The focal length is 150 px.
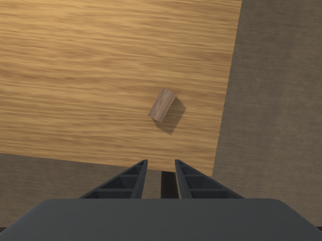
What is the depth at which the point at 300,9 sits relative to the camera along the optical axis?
106.5 centimetres

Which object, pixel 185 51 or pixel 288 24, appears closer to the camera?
pixel 185 51

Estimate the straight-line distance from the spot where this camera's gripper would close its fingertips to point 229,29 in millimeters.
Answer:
419

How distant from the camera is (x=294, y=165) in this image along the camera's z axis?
48.93 inches

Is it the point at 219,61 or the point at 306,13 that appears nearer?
the point at 219,61

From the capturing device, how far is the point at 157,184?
129.2 centimetres

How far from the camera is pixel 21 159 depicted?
1277mm

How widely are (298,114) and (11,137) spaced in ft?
5.66

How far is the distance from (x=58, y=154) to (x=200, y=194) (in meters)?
0.51

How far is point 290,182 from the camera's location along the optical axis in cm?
126.7

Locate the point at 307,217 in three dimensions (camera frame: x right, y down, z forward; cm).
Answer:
(131.9, 87.8, 131.5)

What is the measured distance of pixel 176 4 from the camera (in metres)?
0.38

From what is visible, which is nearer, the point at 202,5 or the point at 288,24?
the point at 202,5

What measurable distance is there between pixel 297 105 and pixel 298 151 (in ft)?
1.28

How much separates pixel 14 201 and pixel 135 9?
1901 mm

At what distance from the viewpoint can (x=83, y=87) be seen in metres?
0.41

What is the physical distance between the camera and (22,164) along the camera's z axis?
4.217ft

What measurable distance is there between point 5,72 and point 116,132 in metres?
0.35

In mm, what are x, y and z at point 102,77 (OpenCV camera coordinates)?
(-165, -119, 410)

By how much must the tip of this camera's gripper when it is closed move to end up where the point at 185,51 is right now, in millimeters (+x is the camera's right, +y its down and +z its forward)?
(65, -224, 268)

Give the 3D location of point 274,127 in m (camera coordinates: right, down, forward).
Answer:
(0.928, 0.054, 1.197)

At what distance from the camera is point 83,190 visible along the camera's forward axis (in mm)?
1313

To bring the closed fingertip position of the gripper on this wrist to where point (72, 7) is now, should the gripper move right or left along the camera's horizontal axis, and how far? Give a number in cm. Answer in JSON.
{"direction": "left", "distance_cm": 23.2}

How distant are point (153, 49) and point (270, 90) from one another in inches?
45.79
